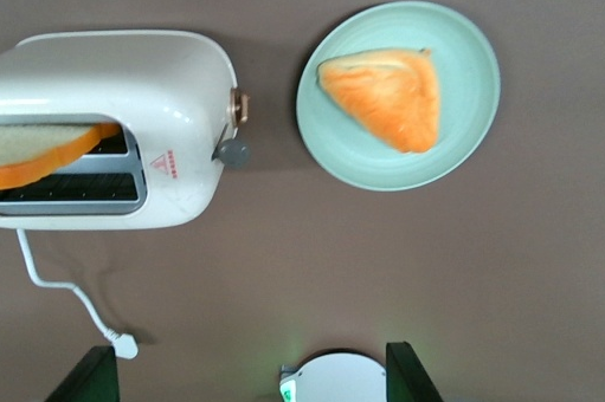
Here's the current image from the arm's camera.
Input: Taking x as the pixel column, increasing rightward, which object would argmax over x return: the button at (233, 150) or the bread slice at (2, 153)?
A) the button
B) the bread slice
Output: A)
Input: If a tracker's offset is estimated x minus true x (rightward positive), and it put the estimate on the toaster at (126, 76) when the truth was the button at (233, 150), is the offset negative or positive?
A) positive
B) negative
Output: B)
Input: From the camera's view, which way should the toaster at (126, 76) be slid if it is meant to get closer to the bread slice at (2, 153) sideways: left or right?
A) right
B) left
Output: B)
